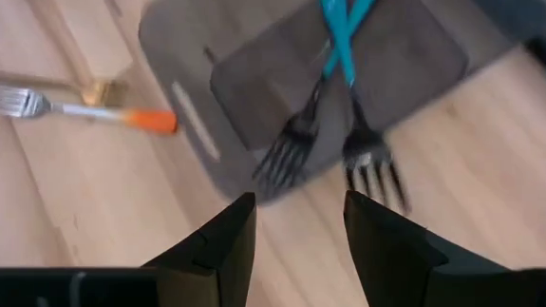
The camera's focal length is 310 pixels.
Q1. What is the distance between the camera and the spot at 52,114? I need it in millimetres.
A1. 286mm

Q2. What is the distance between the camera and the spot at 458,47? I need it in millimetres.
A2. 216mm

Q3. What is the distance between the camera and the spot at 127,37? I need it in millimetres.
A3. 280mm

